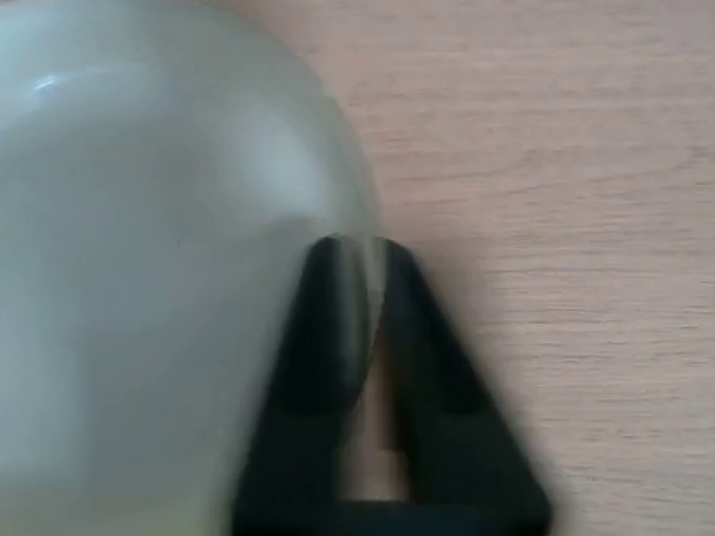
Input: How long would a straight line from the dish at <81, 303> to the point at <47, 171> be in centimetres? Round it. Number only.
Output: 4
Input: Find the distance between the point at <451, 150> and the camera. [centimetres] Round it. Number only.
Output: 14
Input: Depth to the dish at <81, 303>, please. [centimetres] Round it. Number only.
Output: 15
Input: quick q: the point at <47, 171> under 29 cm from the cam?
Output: Yes
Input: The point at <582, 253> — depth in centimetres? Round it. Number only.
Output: 13
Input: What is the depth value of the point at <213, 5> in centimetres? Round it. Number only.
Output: 15
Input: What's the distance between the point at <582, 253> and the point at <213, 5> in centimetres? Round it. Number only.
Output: 12
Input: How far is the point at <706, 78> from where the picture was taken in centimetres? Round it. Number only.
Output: 14
